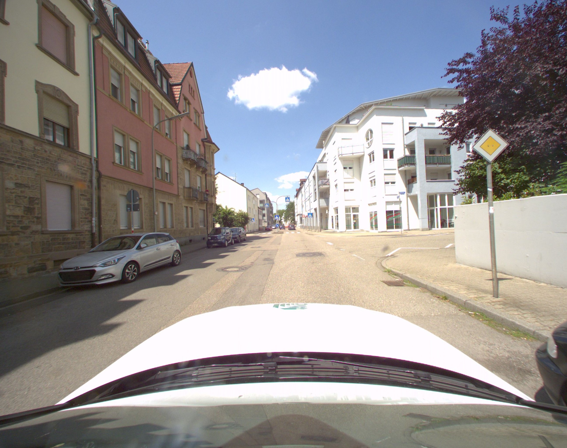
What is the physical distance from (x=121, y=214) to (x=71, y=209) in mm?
2728

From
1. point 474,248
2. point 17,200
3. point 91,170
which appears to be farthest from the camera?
point 91,170

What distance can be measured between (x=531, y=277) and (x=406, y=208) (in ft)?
67.4

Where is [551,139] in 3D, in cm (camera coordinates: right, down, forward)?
(622, -193, 500)

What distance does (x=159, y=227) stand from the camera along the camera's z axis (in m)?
14.5

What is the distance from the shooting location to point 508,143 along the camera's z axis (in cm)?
359

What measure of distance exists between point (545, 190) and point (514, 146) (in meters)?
1.43

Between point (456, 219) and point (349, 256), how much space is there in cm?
411

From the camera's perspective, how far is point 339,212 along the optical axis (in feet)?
88.3

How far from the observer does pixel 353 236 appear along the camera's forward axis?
20688 millimetres

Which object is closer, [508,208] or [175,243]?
[508,208]

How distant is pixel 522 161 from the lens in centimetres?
626

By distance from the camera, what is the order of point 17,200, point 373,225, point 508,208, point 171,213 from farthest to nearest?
1. point 373,225
2. point 171,213
3. point 17,200
4. point 508,208

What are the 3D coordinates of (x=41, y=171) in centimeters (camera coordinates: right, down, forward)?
(-879, -182, 758)

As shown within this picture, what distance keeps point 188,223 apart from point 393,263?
55.8 feet

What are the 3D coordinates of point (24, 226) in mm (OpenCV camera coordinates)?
(-8698, 129, 7026)

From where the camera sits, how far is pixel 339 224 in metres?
27.1

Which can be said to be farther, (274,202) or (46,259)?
(274,202)

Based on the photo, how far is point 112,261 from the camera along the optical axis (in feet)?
19.4

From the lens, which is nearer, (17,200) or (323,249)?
(17,200)

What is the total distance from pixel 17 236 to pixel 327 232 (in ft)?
86.1

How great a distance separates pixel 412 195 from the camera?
23310mm

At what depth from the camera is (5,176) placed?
6611mm
